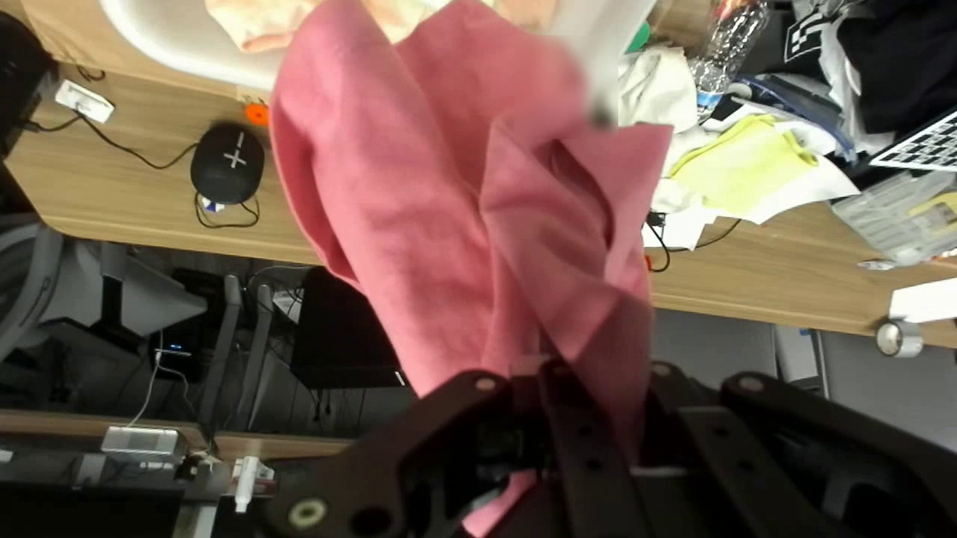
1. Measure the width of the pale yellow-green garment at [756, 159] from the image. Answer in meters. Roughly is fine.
About 0.16 m across.
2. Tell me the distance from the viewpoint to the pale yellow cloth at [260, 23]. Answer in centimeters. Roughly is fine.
32 cm, roughly.
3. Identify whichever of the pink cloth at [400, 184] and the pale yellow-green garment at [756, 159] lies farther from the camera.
Looks like the pale yellow-green garment.
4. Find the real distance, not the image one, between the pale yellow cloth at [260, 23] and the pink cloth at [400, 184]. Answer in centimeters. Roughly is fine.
roughly 22 cm
